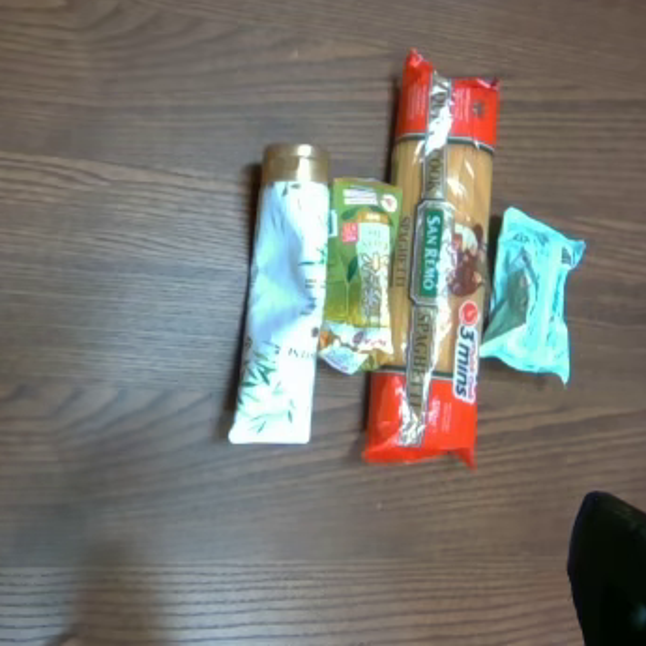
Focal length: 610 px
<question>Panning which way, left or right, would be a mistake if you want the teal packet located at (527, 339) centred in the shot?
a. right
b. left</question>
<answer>b</answer>
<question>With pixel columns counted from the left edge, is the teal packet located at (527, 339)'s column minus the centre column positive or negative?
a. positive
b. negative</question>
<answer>a</answer>
